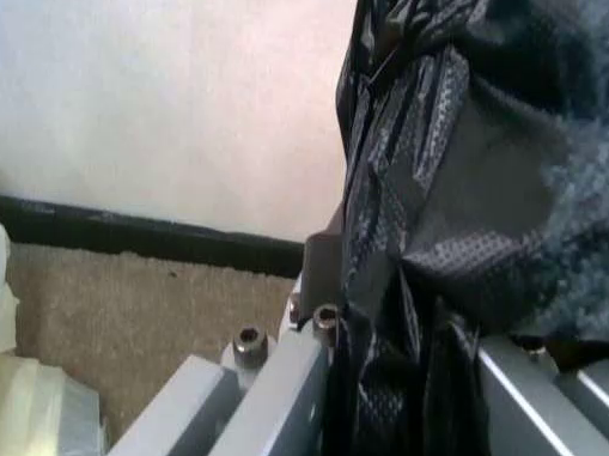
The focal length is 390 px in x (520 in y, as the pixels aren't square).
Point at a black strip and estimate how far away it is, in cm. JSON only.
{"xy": [31, 222], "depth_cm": 43.4}
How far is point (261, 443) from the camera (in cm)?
6.4
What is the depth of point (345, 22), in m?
0.337
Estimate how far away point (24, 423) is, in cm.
32.6
